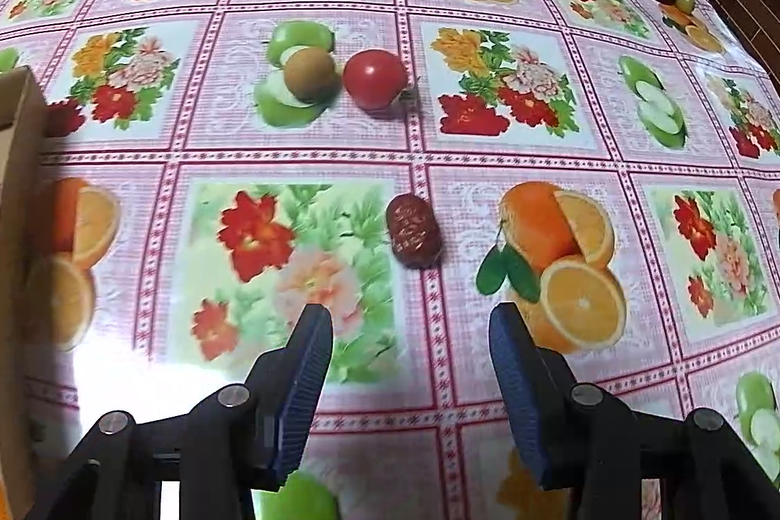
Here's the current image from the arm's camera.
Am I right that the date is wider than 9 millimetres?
yes
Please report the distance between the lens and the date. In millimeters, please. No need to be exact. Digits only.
170
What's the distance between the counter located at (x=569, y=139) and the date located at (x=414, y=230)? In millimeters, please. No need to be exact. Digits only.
121
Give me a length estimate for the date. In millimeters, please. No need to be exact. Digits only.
32
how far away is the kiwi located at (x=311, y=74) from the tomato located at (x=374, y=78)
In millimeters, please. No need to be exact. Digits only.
33
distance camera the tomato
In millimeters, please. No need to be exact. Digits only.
199
